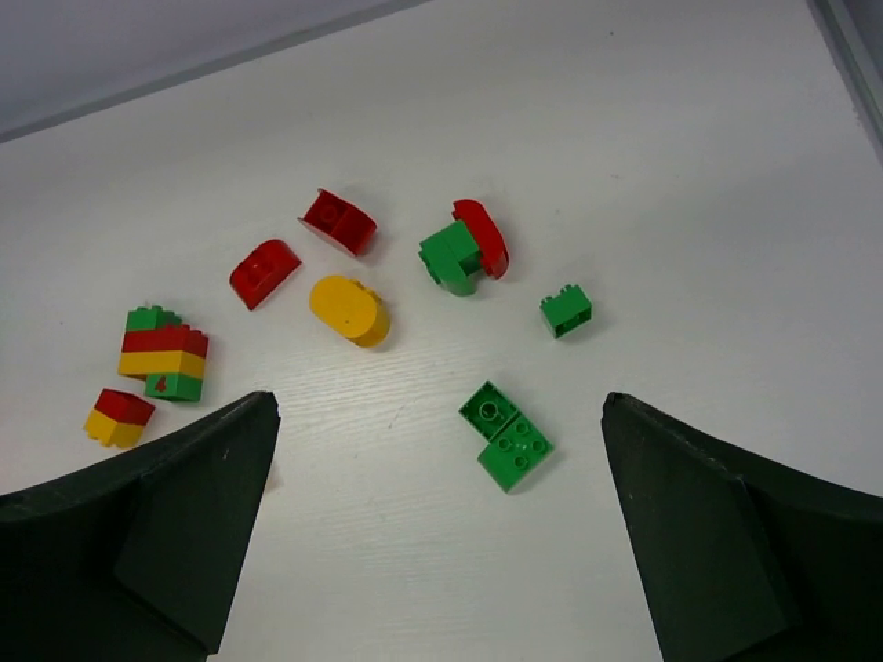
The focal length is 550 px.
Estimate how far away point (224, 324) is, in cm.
48.3
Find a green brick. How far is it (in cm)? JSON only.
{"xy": [566, 311], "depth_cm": 37.8}
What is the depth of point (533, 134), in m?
0.46
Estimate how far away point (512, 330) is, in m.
0.41
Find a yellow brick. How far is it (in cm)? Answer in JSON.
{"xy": [135, 364], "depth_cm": 45.7}
